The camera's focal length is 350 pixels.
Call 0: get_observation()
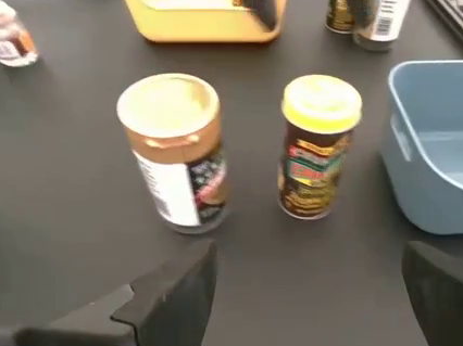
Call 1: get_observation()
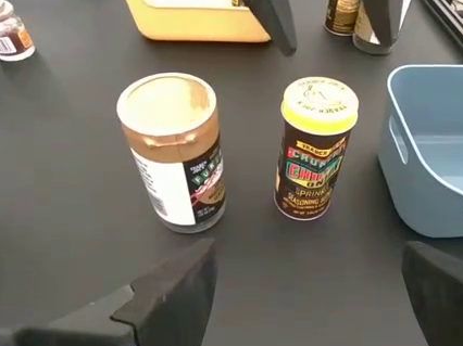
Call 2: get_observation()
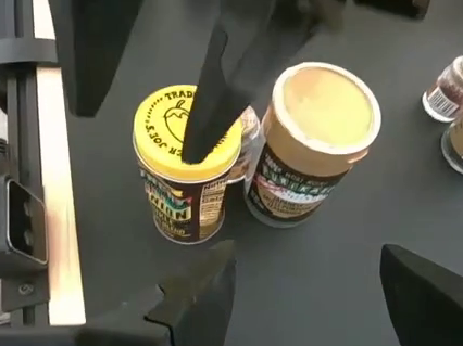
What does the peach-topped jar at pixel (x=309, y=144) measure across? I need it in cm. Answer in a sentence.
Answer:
I'd put it at 5.2 cm.
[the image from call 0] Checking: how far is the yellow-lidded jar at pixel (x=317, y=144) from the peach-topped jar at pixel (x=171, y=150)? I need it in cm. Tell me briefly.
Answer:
Approximately 9.1 cm.
